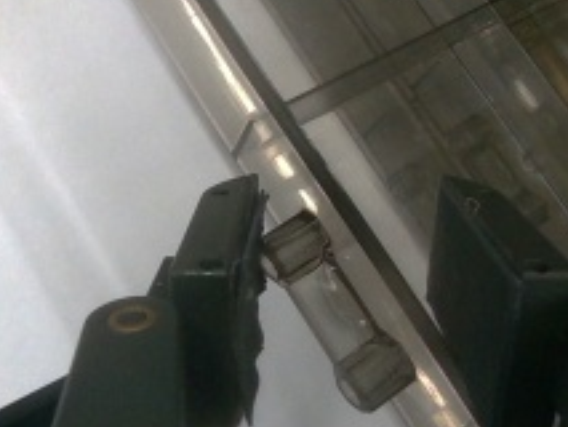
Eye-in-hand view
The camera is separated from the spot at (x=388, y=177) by 0.201 meters.
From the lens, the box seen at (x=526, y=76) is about 0.127 meters away.
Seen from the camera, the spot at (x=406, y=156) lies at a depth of 0.189 meters.
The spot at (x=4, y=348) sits 0.158 meters from the camera.
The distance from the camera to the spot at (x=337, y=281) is 0.081 meters.
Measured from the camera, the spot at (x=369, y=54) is 0.183 meters away.
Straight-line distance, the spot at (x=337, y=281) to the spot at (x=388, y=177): 0.125 meters.
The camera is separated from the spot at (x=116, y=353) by 0.067 meters.
